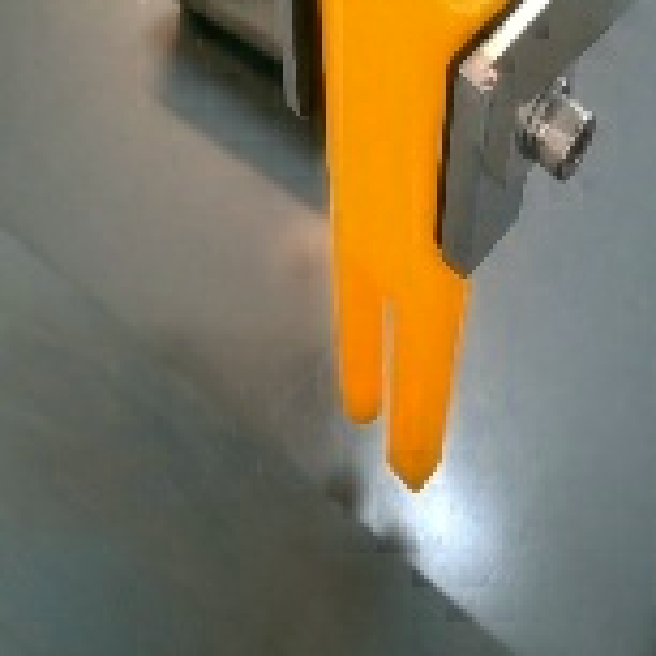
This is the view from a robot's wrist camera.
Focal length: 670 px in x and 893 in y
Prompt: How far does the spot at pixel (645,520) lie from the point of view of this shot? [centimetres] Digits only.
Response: 26.3

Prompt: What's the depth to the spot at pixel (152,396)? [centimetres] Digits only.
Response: 25.5

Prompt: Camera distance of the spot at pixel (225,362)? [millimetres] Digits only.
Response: 292

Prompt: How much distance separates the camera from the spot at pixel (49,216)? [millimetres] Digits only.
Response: 323

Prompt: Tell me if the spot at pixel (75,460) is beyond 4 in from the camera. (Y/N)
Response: Y.

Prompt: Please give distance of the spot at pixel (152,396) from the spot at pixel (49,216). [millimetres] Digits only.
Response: 112

